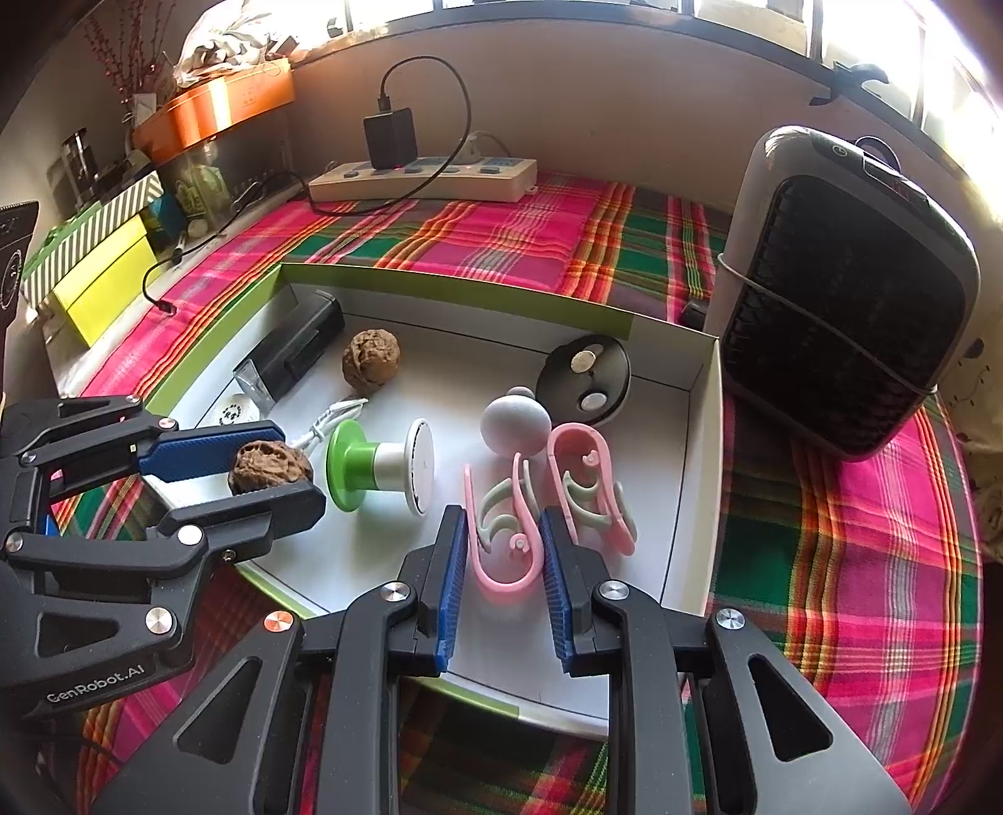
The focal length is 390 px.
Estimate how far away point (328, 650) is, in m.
0.064
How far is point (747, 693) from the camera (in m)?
0.044
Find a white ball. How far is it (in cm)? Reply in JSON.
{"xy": [513, 422], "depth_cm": 13.5}
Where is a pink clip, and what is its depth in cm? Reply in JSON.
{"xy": [587, 479], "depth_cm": 12.8}
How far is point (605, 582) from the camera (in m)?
0.080
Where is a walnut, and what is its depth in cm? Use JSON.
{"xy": [370, 360], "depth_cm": 15.5}
